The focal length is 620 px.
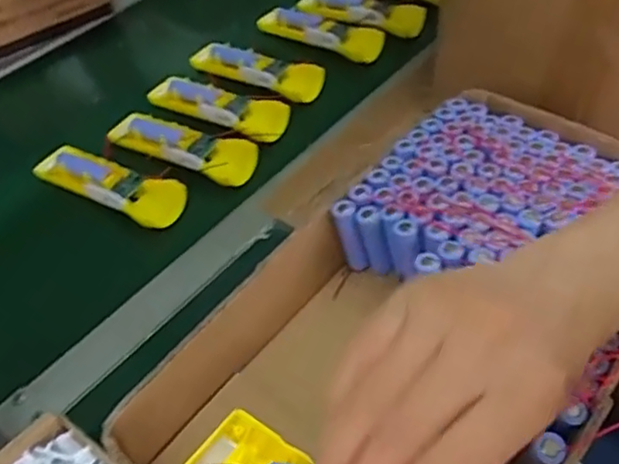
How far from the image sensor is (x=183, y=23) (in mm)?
918

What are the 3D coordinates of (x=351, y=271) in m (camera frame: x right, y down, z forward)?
(0.035, 0.033, 0.518)

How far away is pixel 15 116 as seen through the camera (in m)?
0.814

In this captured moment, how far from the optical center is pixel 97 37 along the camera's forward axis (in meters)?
0.827

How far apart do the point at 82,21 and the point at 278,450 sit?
2.181ft

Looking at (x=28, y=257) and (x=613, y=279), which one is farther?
(x=28, y=257)

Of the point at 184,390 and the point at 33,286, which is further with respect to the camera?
the point at 33,286

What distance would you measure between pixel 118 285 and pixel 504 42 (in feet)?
2.048

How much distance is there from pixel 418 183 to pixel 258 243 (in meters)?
0.154

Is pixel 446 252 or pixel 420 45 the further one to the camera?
pixel 420 45

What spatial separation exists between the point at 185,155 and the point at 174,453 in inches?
11.01

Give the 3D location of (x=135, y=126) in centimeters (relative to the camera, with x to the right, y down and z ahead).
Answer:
(-17.7, -10.8, 63.2)

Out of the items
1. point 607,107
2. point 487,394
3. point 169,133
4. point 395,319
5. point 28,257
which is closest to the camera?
point 487,394

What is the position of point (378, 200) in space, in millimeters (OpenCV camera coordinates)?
(54, -24, 480)

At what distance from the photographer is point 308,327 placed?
0.496 metres

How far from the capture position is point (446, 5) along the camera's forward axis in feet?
1.968

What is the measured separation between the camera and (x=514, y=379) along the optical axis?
20.5 centimetres

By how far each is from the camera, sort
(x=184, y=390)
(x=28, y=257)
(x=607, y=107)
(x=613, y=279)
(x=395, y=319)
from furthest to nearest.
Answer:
(x=28, y=257), (x=607, y=107), (x=184, y=390), (x=613, y=279), (x=395, y=319)

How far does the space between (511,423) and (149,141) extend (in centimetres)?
49.7

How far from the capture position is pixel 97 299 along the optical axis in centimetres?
89.4

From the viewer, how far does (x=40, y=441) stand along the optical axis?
1.219ft

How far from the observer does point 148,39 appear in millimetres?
881

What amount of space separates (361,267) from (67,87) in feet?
1.757
